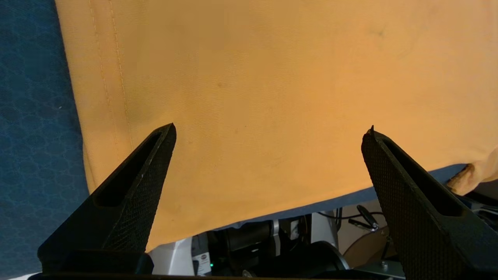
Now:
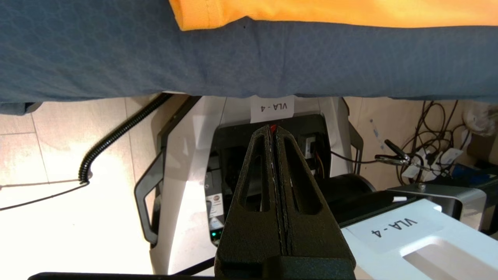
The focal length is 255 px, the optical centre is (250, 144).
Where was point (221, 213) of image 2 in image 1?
[208, 270]
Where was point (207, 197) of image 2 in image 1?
[194, 257]
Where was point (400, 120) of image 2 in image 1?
hidden
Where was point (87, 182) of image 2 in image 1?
hidden
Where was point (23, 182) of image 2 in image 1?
hidden
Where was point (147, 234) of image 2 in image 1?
out of view
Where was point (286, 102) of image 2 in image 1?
hidden
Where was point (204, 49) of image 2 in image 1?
hidden
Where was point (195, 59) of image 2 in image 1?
hidden
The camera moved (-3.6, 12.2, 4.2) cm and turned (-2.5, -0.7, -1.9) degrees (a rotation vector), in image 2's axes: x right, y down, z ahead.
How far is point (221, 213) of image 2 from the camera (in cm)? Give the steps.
In image 1: (208, 270)
Lens distortion: small
Corrected for the turn = (208, 270) rotated by (2.5, 0.7, 1.9) degrees = (208, 255)
Parallax in y = 255 - 213 = 42 px
Pixels from centre = 255 - 144 = 111 px
Depth = (focal length · move down - pixels from centre · move ahead) / parallax = (255 · 12.2 - 111 · 4.2) / 42 = (3111 - 466.2) / 42 = 2644.8 / 42 = 63.0 cm
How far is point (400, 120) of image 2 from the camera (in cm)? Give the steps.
In image 1: hidden, so can't triangulate
Depth by eye ≈ 104.3 cm
